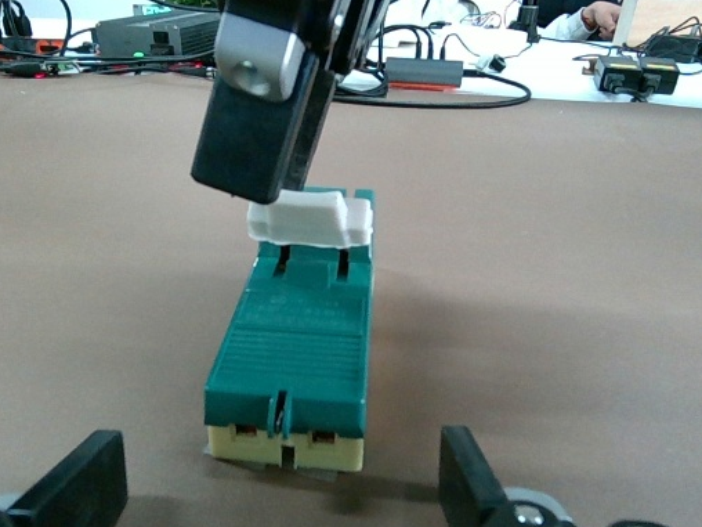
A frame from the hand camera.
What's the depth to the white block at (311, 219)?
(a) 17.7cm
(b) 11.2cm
a
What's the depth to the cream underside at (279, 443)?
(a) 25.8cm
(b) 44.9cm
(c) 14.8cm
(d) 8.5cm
c
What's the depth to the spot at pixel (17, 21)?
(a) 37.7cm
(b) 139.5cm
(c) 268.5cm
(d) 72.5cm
d
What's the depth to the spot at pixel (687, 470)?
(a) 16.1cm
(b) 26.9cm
a
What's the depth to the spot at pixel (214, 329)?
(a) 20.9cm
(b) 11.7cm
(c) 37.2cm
a
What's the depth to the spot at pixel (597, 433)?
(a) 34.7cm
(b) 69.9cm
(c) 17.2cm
c
